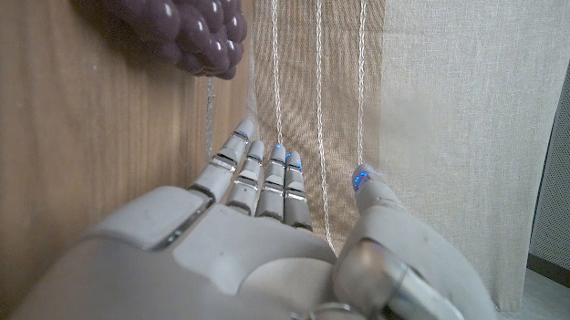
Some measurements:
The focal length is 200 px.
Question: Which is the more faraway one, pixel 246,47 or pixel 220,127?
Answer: pixel 246,47

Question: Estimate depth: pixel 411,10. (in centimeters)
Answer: 49.5 cm

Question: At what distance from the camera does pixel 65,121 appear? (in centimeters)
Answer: 8.8 cm

